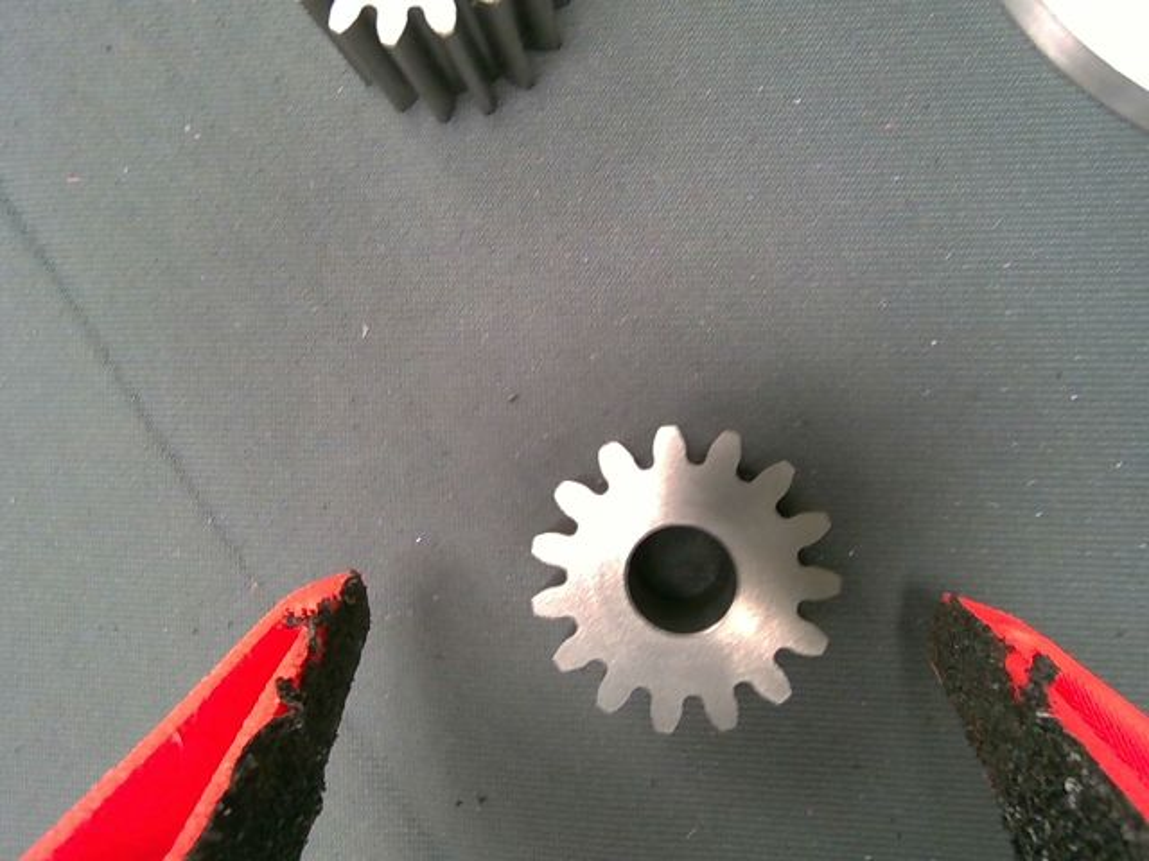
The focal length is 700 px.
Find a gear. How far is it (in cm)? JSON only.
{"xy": [692, 637], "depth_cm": 9.3}
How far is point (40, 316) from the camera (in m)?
0.128
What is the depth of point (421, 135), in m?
0.121
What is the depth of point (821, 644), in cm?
9.2
